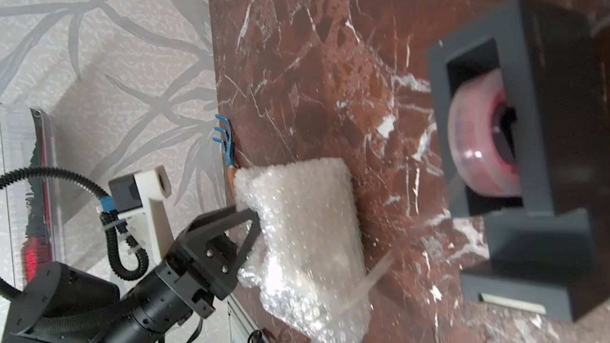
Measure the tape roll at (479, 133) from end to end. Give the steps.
Physical size ≈ 4.6 cm
Edge pixels: (478, 76), (487, 196)
Size in the image = √((487 − 478)² + (196 − 76)²) = 120 px
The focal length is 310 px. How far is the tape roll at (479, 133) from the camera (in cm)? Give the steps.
Distance = focal length × physical size ÷ size in the image = 310 × 4.6 ÷ 120 = 11.9 cm
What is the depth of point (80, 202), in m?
0.671
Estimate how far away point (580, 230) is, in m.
0.121
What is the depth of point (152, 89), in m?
0.717
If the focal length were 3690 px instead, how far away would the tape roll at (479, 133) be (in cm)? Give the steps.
Distance = focal length × physical size ÷ size in the image = 3690 × 4.6 ÷ 120 = 141.4 cm
